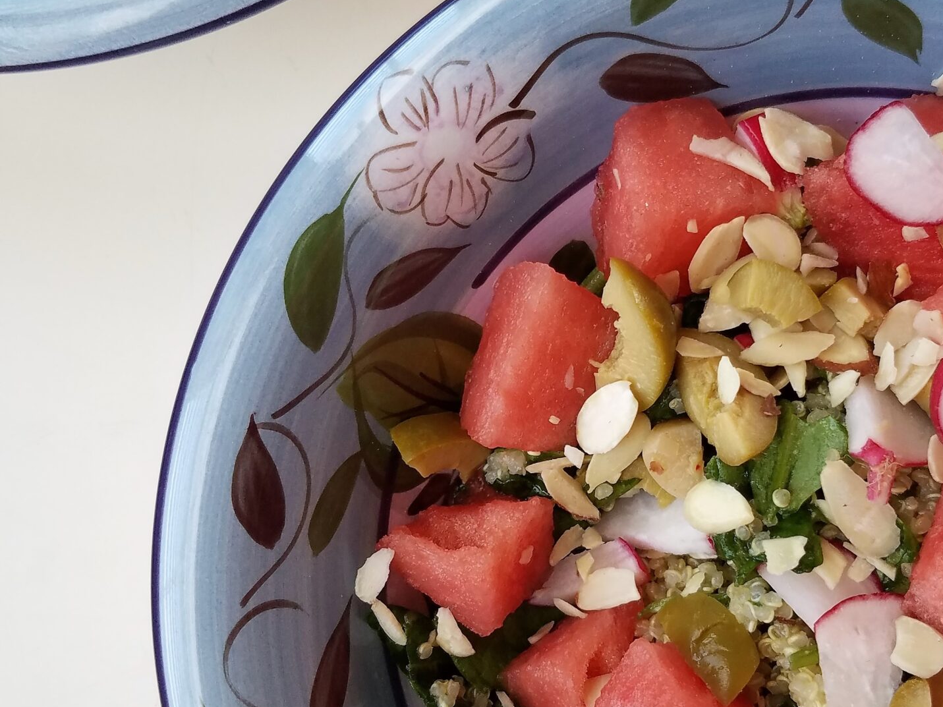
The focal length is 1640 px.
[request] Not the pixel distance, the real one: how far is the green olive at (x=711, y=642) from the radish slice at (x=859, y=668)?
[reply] 24 mm or so.
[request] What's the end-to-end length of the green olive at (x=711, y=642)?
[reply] Roughly 18 mm at its longest.
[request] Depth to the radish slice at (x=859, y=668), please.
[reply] 259 mm.
